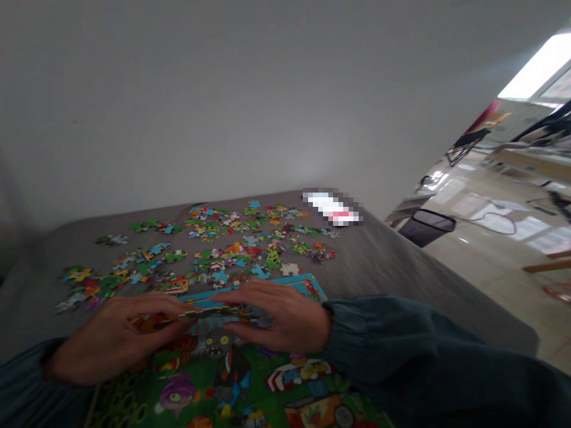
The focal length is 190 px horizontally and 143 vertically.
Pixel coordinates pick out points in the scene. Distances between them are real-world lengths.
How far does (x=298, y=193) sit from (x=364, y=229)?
0.217 metres

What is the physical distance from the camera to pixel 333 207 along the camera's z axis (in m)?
0.528

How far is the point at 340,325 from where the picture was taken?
0.652 feet

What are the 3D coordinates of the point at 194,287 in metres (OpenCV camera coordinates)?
(-0.141, 0.153, 0.281)

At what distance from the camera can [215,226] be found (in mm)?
398

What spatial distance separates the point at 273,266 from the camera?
13.25 inches

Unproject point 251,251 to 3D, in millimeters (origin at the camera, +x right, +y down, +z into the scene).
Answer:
(-65, 95, 358)

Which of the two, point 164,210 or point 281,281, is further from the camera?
point 164,210

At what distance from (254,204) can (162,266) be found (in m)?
0.271

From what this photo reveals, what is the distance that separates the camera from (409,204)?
139.4 centimetres

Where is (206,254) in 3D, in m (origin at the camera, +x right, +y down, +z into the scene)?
(-0.144, 0.098, 0.334)

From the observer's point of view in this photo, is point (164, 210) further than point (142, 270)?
Yes

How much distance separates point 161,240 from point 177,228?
0.155ft

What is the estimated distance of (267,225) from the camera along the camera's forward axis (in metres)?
0.424

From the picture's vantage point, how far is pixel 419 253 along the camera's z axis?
16.28 inches

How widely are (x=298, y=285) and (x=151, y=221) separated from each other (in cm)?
34.1

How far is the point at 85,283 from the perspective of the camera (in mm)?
256

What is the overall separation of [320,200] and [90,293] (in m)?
0.518

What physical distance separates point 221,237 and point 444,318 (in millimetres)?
367

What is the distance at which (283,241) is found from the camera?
1.276 ft
